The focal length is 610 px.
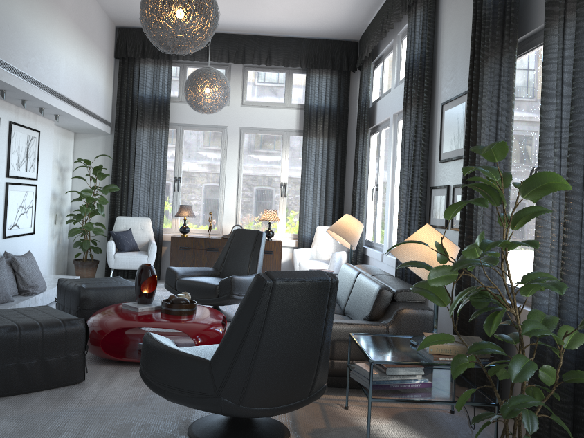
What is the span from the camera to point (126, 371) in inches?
149

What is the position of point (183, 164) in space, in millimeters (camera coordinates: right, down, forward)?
(-1457, -731, 8127)

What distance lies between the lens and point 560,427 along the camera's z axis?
265cm

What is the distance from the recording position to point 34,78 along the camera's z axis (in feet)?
16.6

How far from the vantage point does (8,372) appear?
10.5 feet

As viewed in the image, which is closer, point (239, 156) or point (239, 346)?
point (239, 346)

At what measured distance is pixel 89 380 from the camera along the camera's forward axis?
11.7 ft

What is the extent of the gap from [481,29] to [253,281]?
2.39 m

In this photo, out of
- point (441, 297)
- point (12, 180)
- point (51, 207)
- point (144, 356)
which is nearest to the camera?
point (441, 297)

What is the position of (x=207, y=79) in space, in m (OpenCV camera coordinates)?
(-0.89, -1.47, 6.38)

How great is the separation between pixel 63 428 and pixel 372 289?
6.32ft

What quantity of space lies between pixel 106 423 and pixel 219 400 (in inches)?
29.5

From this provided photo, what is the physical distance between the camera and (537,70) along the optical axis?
11.1ft

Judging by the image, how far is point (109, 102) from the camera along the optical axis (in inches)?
307

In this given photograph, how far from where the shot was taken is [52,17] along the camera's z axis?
214 inches

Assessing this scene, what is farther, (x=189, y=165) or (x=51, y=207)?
(x=189, y=165)

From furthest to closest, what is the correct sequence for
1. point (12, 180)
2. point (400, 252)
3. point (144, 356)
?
1. point (12, 180)
2. point (400, 252)
3. point (144, 356)

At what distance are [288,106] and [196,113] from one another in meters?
1.23

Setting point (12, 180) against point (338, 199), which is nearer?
point (12, 180)

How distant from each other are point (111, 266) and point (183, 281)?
2.09 meters

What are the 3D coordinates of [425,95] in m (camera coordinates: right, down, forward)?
(1.09, -1.02, 5.05)

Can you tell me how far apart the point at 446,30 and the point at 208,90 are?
103 inches

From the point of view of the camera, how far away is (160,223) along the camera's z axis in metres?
7.97
